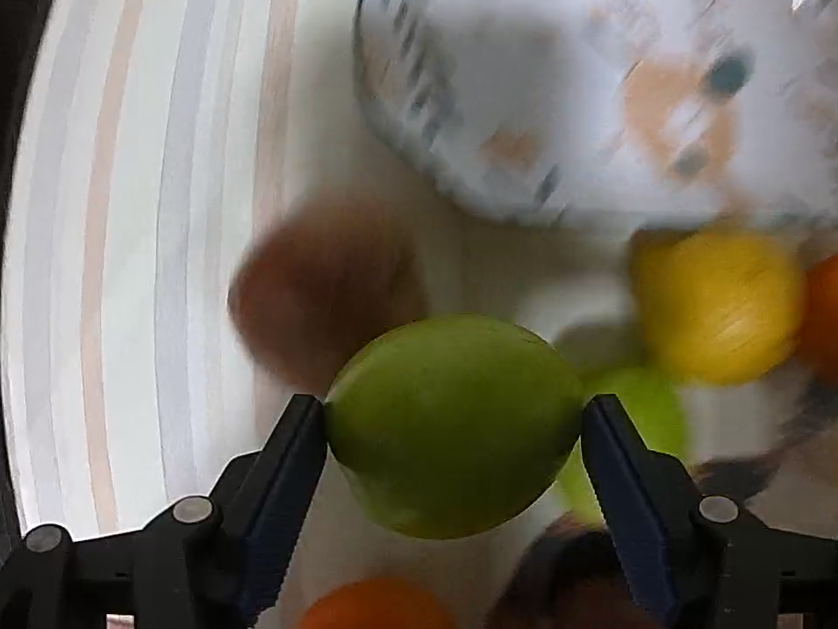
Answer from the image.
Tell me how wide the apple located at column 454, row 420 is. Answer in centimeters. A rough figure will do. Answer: 5 centimeters wide.
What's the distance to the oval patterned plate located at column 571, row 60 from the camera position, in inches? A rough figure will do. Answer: About 9 inches from the camera.
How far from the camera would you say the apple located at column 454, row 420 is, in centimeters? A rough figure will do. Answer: Roughly 10 centimeters from the viewpoint.
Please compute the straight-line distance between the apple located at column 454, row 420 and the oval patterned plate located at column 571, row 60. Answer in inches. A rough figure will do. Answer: They're about 7 inches apart.
